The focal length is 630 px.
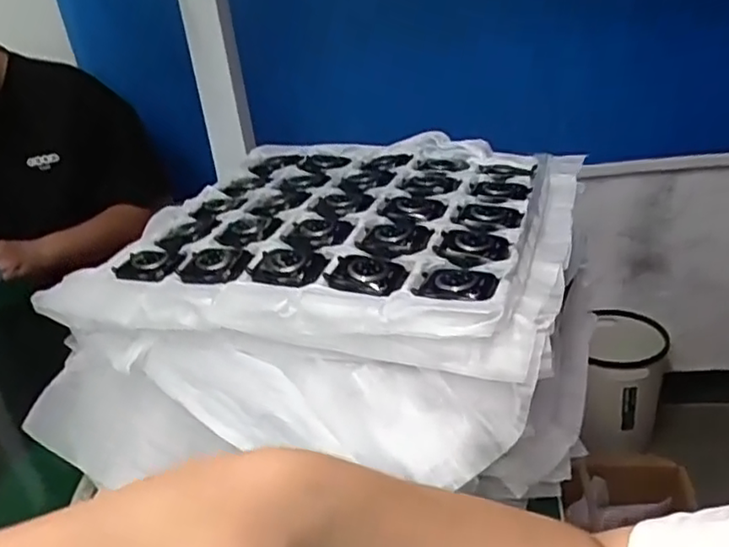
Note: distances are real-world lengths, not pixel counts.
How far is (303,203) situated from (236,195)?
0.284ft

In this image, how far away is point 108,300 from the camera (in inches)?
16.32

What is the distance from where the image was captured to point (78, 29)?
1.169 meters

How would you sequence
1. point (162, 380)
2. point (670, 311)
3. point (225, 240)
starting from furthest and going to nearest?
point (670, 311) > point (225, 240) > point (162, 380)

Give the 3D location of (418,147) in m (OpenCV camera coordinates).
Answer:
(0.047, -0.108, 0.544)

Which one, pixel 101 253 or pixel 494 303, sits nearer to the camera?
pixel 494 303

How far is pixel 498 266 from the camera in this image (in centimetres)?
37.6

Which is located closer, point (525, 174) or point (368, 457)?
point (368, 457)

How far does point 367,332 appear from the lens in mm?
357

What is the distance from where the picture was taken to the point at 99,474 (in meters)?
0.405

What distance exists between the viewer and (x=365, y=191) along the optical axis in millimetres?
483

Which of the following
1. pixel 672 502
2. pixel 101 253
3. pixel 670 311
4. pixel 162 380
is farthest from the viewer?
pixel 670 311

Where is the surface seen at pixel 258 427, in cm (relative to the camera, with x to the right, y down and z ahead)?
(-6.2, 9.0, 37.2)

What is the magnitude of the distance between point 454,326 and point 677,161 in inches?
29.38

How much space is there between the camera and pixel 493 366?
34.1 cm

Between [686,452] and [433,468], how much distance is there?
109.3 cm

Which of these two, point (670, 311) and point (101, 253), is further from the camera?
point (670, 311)

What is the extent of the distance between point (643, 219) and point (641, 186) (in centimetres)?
7.7

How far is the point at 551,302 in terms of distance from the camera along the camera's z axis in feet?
1.208

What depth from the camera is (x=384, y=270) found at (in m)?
0.383

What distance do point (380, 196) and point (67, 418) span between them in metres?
0.268

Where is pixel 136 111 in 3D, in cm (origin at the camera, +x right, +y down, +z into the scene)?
(-39.3, -27.8, 109.3)

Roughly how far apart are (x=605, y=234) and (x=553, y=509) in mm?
731
